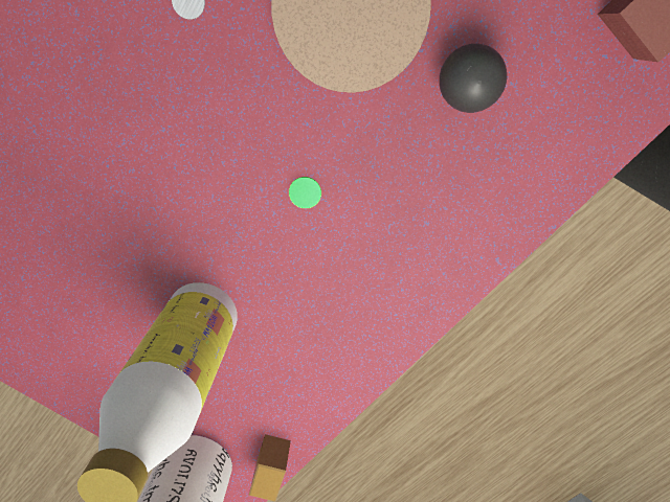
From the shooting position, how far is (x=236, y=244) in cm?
38.5

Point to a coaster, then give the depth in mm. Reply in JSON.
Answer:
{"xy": [351, 39], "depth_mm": 321}

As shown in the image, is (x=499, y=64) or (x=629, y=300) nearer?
(x=499, y=64)

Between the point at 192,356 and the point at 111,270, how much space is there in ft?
0.401

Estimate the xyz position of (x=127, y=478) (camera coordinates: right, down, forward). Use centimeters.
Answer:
(-10.1, 11.0, 25.1)

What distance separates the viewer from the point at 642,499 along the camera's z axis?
54.89 inches

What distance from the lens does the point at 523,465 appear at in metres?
1.364

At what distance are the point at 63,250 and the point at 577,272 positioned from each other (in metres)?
1.045

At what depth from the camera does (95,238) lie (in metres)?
0.388

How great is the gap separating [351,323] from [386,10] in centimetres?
22.5

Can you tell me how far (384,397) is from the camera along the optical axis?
1.293 metres

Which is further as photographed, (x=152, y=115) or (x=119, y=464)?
(x=152, y=115)

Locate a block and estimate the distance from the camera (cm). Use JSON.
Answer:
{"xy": [640, 26], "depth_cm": 28.8}

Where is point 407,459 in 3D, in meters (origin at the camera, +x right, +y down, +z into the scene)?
(0.193, 0.554, 1.372)

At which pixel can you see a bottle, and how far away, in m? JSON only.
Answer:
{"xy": [159, 392], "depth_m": 0.289}

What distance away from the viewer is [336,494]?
4.705 feet

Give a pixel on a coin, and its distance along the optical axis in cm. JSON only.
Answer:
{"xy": [305, 192], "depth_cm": 36.5}

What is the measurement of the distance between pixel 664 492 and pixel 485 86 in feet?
5.029

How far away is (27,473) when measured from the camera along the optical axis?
57.15 inches

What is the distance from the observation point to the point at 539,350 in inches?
47.96

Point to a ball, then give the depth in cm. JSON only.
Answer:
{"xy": [472, 77], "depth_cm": 29.4}
